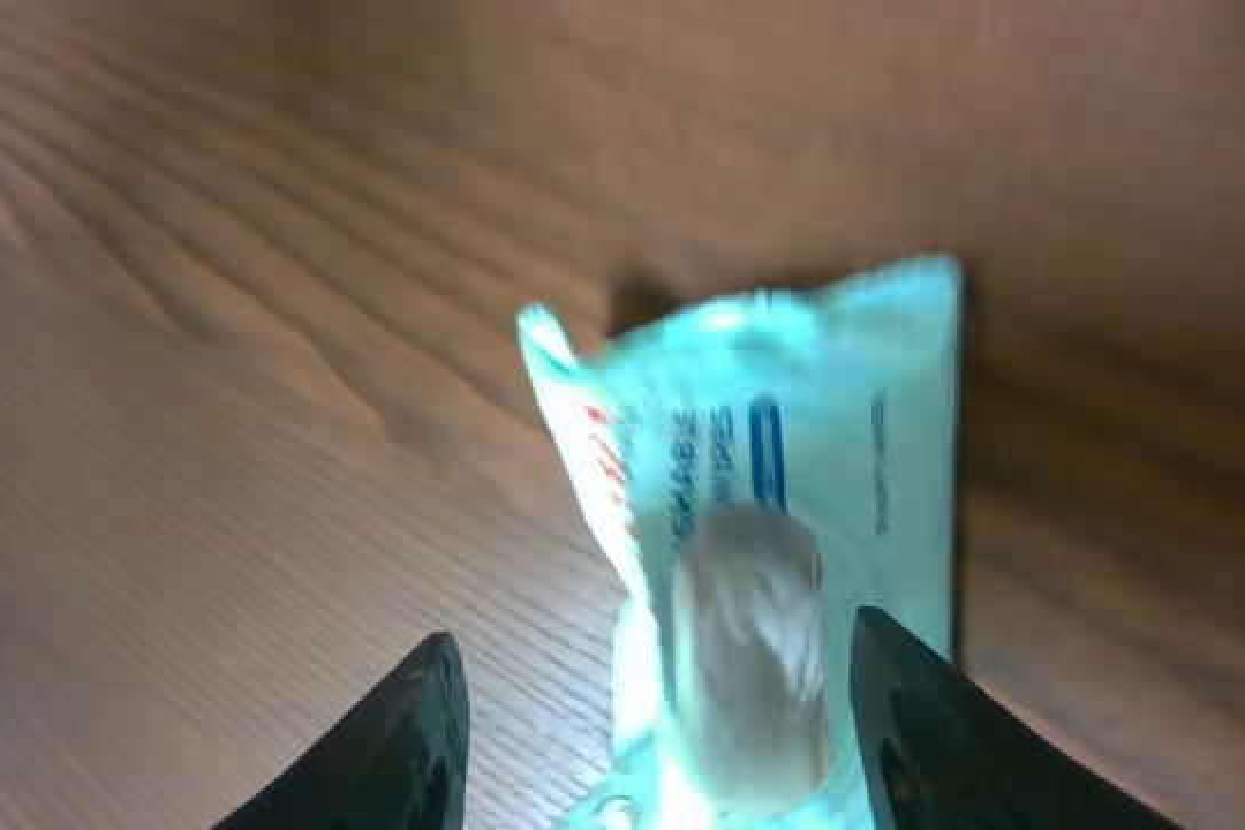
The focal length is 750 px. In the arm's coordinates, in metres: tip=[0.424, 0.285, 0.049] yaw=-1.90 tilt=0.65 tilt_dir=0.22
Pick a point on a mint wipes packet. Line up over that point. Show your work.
Mint wipes packet: at (768, 402)
Spot straight below the gripper: (683, 656)
Gap right in the image ≈ 0.012 m
Gap up in the image ≈ 0.040 m
Image right, in the arm's axes = (cos(yaw), sin(yaw)) = (cos(-1.90), sin(-1.90)) = (-0.323, -0.946)
Image up, in the arm's axes = (-sin(yaw), cos(yaw)) = (0.946, -0.323)
Move = gap right × image right + gap up × image up = 0.012 × (-0.323, -0.946) + 0.040 × (0.946, -0.323) = (0.034, -0.024) m
New position = tip + move = (0.424, 0.285) + (0.034, -0.024) = (0.458, 0.261) m
Distance to move = √(0.034² + (-0.024)²) = 0.042 m
Lined up before moving (within 0.02 m)? 0.042 ≥ 0.02, so no
